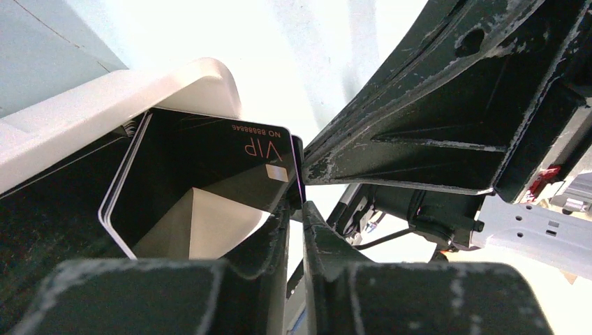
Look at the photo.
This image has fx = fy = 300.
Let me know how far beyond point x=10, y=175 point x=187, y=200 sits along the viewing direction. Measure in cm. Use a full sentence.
The depth offset of point x=187, y=200 relative to point x=10, y=175 is 8.6 centimeters.

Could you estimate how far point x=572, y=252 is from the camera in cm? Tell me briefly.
The range from the camera to point x=572, y=252 is 29.9 centimeters.

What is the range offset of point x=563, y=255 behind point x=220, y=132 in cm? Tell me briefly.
Relative to point x=220, y=132, point x=563, y=255 is further back by 16.4 centimeters.

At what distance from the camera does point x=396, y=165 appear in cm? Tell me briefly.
Point x=396, y=165 sits 13.1 centimeters from the camera.

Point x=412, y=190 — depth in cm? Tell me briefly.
Looking through the camera, point x=412, y=190 is about 40.7 centimeters away.

